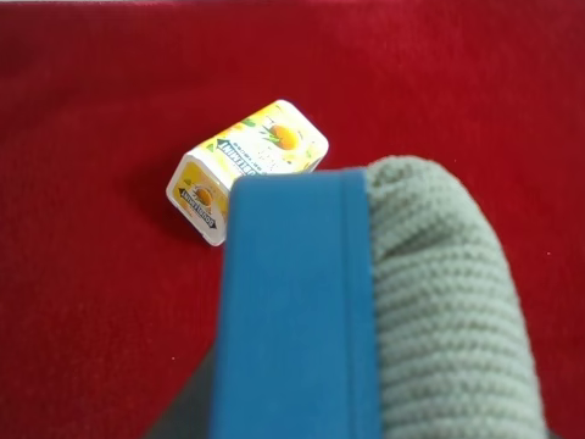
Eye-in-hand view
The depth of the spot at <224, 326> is 7.8cm.
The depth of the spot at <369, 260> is 8.1cm.
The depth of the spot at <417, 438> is 7.0cm.
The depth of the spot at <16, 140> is 36.9cm.
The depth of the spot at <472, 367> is 7.3cm.
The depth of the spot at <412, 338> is 7.5cm.
